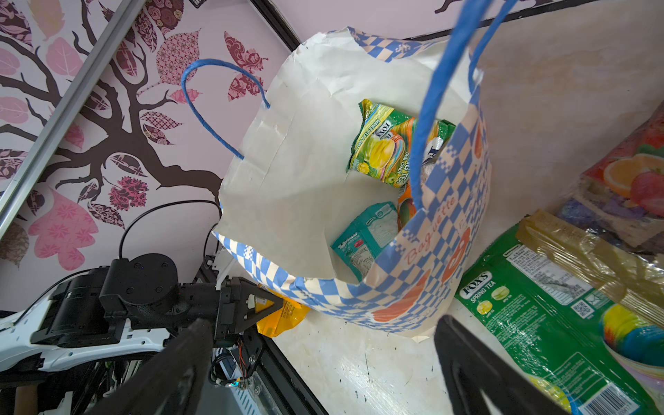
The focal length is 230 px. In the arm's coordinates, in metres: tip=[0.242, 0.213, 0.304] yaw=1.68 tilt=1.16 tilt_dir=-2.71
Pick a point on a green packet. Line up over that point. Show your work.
Green packet: at (533, 304)
Spot straight below the gripper: (463, 355)
Offset right in the picture ≈ 0.086 m
Offset up in the picture ≈ 0.040 m
Picture right, in the arm's axes = (cos(yaw), sin(yaw)) = (cos(1.68), sin(1.68)) = (-0.109, 0.994)
Picture up, in the arm's axes = (-sin(yaw), cos(yaw)) = (-0.994, -0.109)
Move = offset right × picture right + offset up × picture up = 0.086 × (-0.109, 0.994) + 0.040 × (-0.994, -0.109) = (-0.049, 0.081) m
Goal = tip + move = (0.242, 0.213) + (-0.049, 0.081) = (0.193, 0.294) m
Distance to move = √((-0.049)² + 0.081²) = 0.095 m
Lined up already (within 0.02 m)? 0.095 ≥ 0.02, so no
